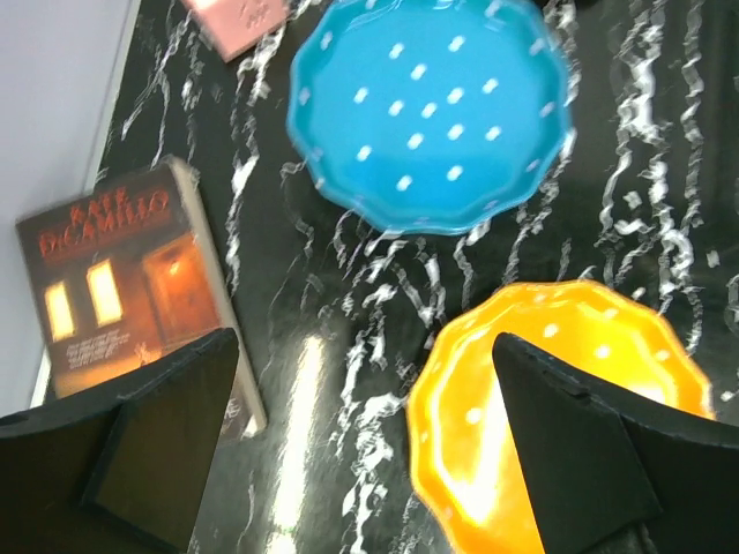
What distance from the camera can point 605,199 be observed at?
325 millimetres

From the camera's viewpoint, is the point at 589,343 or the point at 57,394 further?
the point at 57,394

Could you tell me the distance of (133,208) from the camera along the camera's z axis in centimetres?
31.5

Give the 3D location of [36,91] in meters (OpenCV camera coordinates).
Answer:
(-0.238, -0.135, 0.317)

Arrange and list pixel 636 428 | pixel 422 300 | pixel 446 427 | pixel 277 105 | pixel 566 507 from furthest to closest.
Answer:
pixel 277 105 → pixel 422 300 → pixel 446 427 → pixel 566 507 → pixel 636 428

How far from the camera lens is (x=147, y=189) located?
0.315 m

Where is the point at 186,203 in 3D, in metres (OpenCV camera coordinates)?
(-0.129, -0.054, 0.313)

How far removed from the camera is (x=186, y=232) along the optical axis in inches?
12.22

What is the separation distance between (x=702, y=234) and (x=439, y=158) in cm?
19.7

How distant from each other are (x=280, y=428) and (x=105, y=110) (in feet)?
0.916

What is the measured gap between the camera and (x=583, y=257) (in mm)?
320

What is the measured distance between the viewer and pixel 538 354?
0.115m

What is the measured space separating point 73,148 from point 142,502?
1.152 ft

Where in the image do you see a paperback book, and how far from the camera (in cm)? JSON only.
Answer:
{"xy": [127, 277], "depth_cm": 31.0}

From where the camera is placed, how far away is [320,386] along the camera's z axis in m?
0.316

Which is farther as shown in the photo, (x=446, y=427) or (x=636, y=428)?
(x=446, y=427)

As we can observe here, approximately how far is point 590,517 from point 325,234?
0.877 feet

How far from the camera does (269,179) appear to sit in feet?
1.098
